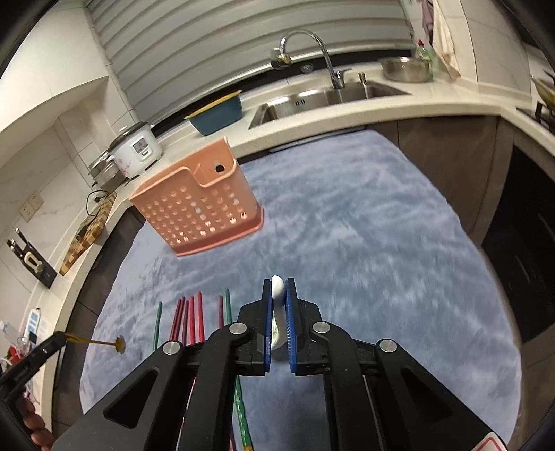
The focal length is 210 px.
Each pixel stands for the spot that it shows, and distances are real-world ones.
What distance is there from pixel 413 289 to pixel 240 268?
0.219 metres

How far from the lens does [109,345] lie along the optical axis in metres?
0.260

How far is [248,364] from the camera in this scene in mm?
63

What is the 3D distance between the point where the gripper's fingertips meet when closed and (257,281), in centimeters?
14.1

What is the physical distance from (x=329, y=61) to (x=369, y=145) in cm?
62.6

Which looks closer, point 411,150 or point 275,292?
point 275,292

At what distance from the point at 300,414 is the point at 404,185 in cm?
33.4

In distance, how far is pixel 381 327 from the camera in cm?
17.3

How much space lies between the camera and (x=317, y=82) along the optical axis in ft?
2.845

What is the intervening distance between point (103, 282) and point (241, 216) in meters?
0.618

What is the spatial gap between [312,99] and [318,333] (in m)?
1.048

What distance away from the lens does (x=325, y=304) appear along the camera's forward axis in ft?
0.706

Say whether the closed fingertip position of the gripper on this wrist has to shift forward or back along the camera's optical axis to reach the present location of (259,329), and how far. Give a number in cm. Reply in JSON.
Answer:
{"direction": "back", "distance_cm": 4.9}

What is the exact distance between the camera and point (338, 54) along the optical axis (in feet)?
2.614

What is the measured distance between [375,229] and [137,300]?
41.3 cm

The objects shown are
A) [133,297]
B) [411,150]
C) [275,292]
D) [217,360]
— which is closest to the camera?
[217,360]

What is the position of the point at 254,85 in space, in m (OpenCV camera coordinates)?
(-0.129, -0.791, 0.947)

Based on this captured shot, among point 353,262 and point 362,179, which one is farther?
point 362,179

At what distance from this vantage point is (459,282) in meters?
0.162

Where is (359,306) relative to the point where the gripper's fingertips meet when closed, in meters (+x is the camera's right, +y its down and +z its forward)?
(0.080, 0.037, 0.068)

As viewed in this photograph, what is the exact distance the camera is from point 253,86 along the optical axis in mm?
954

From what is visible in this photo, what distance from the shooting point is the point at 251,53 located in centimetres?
79.1

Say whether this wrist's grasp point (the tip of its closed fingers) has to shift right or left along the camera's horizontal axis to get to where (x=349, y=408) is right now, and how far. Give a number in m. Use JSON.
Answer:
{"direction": "right", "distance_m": 0.017}

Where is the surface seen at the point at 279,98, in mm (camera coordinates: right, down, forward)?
(0, -669, 918)

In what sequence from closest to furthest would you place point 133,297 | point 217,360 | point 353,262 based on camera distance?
point 217,360 → point 353,262 → point 133,297

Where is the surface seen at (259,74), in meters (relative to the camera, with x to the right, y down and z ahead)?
(-0.104, -0.835, 0.906)

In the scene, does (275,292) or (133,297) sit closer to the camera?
(275,292)
